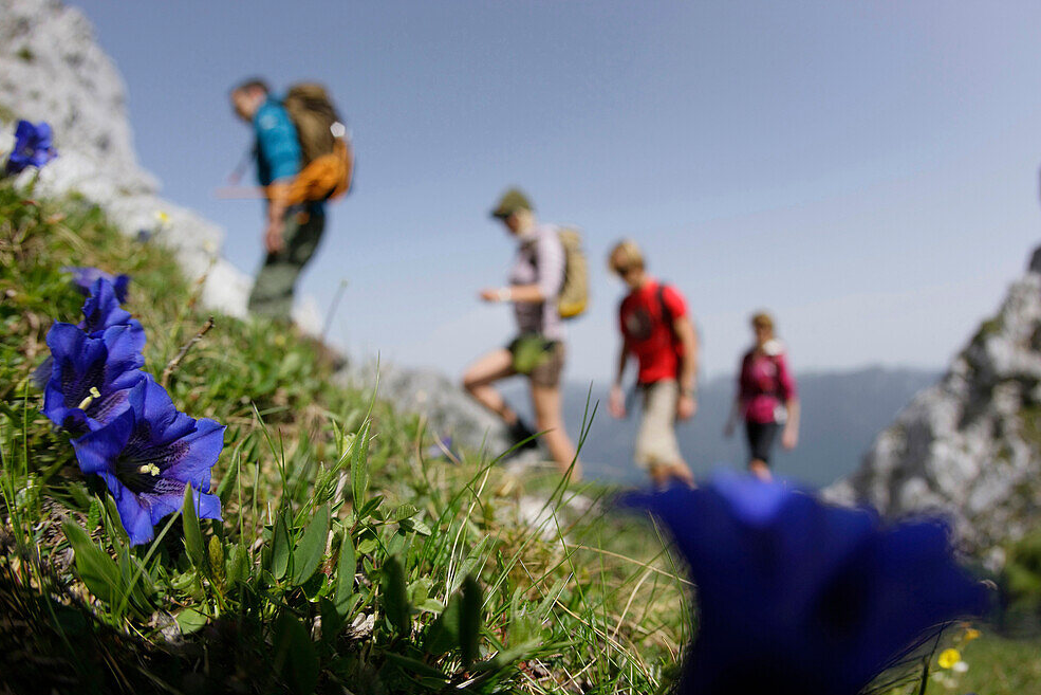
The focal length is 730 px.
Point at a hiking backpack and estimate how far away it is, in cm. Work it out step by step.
Location: (318, 145)
Edges: (308, 83), (327, 199)
Size in pixels = sqrt((327 - 308)**2 + (199 - 83)**2) = 118 px
Physical size ~ 58.9 cm
Distance = focal length * physical size / size in pixels = 730 * 58.9 / 118 = 364.4 cm
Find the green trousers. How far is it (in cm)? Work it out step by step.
Location: (285, 268)
Edges: (261, 315), (318, 208)
Size in pixels = sqrt((318 - 261)**2 + (315 - 208)**2) = 121 px
Physical size ~ 59.9 cm
Distance = focal length * physical size / size in pixels = 730 * 59.9 / 121 = 361.4 cm
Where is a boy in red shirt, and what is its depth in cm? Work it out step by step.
Location: (657, 363)
Edges: (634, 242), (669, 479)
Size in pixels = sqrt((669 - 634)**2 + (479 - 242)**2) = 240 px
Physical size ~ 130.1 cm
Distance = focal length * physical size / size in pixels = 730 * 130.1 / 240 = 395.7 cm
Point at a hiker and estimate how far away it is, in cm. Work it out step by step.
Location: (532, 333)
Edges: (520, 191), (534, 444)
Size in pixels = sqrt((534 - 520)**2 + (444 - 191)**2) = 253 px
Physical size ~ 130.5 cm
Distance = focal length * physical size / size in pixels = 730 * 130.5 / 253 = 376.5 cm
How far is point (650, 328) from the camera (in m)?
3.965
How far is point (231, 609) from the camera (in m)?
1.230
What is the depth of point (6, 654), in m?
1.159
